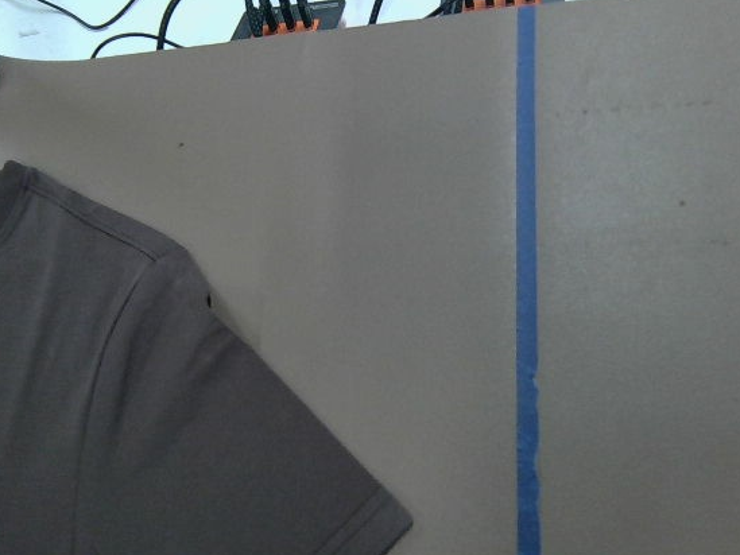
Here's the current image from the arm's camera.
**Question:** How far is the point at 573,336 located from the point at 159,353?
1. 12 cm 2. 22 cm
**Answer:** 2.

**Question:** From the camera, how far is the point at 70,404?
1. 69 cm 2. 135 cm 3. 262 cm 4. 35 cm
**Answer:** 4.

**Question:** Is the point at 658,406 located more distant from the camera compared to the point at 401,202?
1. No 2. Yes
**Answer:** 1.

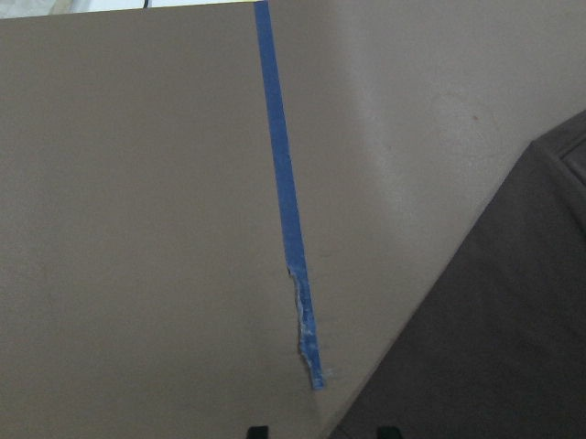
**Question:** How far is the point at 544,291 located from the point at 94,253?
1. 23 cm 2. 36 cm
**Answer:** 1.

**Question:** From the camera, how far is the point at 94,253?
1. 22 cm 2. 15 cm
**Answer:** 1.

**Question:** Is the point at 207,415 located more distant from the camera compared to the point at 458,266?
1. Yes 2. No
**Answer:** 2.

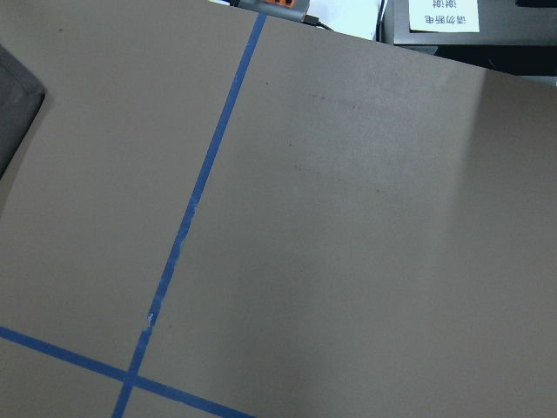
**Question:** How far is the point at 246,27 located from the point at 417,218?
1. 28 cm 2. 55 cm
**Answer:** 1.

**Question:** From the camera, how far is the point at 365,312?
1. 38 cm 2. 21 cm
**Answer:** 1.

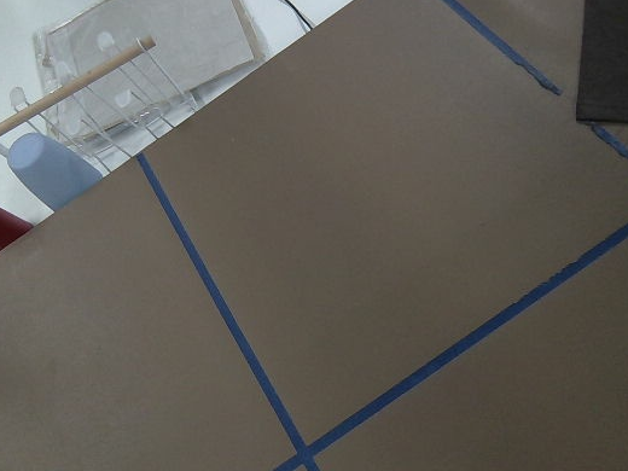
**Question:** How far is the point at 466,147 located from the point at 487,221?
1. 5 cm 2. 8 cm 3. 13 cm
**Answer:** 2.

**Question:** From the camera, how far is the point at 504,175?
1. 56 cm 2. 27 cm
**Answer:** 1.

